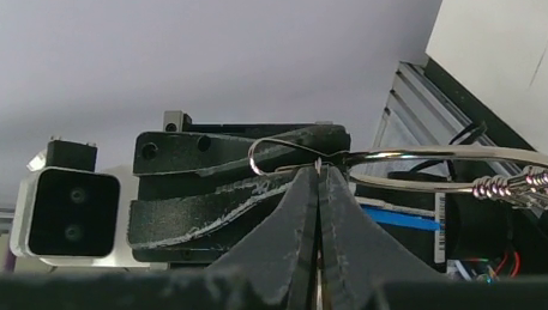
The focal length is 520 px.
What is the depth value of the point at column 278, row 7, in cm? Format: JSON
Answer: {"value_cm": 62.9}
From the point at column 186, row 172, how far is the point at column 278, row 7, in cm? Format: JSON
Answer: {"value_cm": 43.6}
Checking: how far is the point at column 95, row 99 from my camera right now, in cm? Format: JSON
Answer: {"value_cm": 67.6}
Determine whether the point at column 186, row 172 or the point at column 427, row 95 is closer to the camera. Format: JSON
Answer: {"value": "point at column 186, row 172"}
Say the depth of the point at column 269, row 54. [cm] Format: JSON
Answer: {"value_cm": 66.4}
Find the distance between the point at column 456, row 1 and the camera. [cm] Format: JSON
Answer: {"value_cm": 57.1}
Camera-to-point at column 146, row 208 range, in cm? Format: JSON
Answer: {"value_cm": 24.3}
